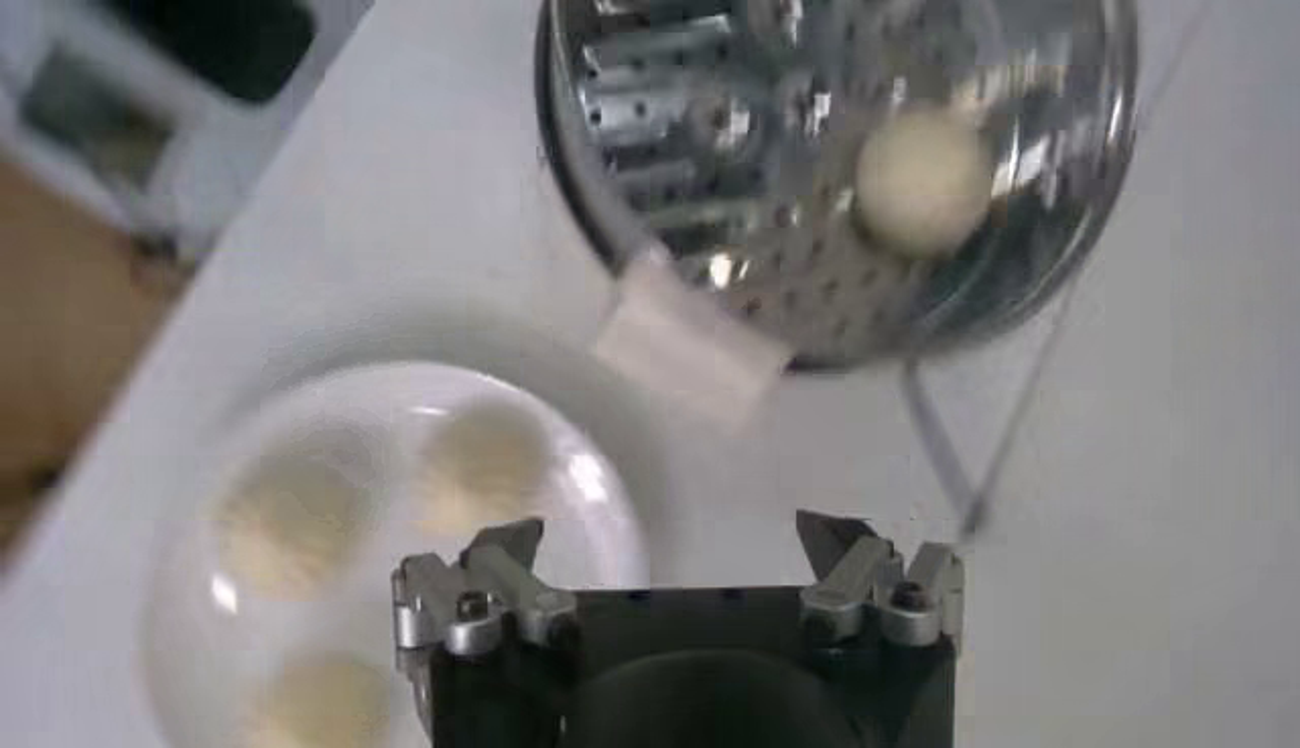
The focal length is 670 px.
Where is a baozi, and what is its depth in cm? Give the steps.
Location: (921, 177)
Opposite edges: (924, 106), (924, 259)
Apparent size = 259 − 106 = 153 px
True size ≈ 8.0 cm
Depth = focal length × true size ÷ apparent size = 670 × 8.0 ÷ 153 = 35.0 cm
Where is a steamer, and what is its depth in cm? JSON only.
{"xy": [671, 120], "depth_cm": 35.4}
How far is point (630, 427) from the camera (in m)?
0.497
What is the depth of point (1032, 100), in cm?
37.4
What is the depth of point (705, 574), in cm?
50.6
